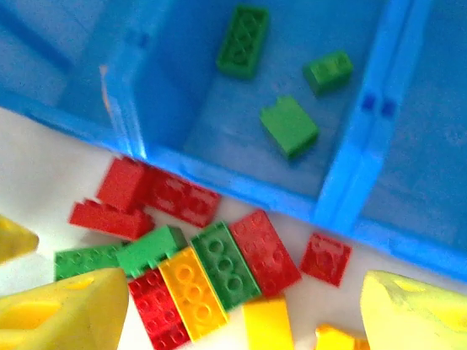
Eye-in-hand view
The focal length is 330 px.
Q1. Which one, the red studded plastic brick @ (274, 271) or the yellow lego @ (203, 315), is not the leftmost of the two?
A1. The red studded plastic brick

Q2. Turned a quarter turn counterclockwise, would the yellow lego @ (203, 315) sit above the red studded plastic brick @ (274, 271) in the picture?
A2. No

